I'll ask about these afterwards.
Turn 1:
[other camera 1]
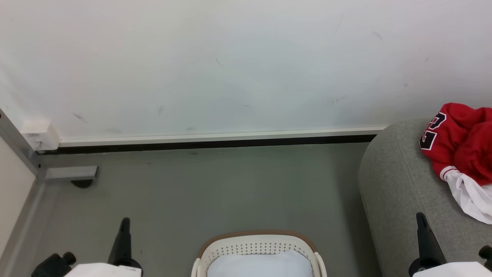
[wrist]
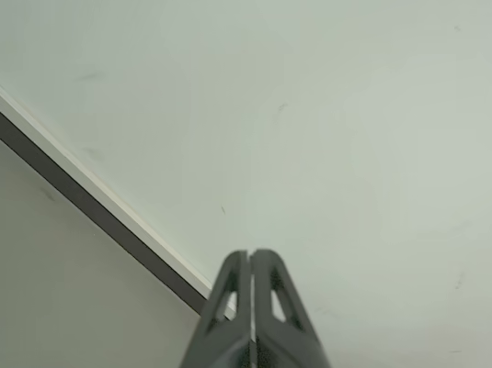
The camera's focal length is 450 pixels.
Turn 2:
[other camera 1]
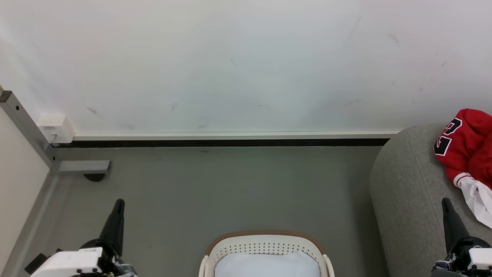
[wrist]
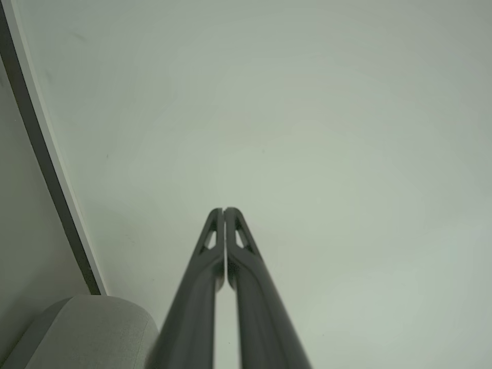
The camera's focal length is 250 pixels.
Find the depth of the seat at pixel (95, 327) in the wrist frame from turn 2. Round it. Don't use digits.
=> twenty-one inches
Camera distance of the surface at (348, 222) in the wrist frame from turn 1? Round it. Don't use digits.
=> twenty-eight inches
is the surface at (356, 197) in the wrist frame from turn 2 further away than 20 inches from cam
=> yes
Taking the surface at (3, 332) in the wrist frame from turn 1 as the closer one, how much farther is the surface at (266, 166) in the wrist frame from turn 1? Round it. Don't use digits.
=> six inches
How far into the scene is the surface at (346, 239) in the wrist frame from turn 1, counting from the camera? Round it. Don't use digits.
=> twenty-nine inches
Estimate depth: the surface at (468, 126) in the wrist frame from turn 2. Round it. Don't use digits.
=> twenty-six inches
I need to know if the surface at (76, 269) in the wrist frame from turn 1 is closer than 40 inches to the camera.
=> yes
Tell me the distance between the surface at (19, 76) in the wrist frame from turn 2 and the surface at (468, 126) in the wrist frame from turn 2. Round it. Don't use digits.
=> forty-three inches
